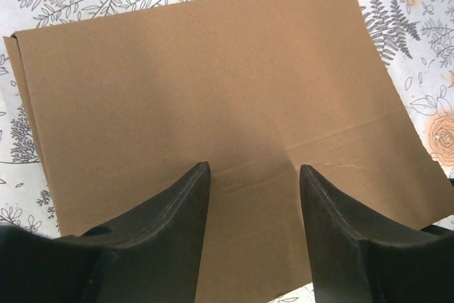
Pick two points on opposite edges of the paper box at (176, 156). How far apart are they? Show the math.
True size ≈ 19.3 cm
Opposite edges: (51, 193), (396, 92)
Size in the image = √((396 − 51)² + (193 − 92)²) = 359 px
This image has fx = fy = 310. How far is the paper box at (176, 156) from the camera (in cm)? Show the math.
Distance = focal length × true size / size in the image = 310 × 19.3 / 359 = 16.7 cm
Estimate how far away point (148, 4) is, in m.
0.205
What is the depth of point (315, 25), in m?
0.191
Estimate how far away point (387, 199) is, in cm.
17.2
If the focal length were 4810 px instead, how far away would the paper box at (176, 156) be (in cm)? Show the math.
Distance = focal length × true size / size in the image = 4810 × 19.3 / 359 = 258.6 cm
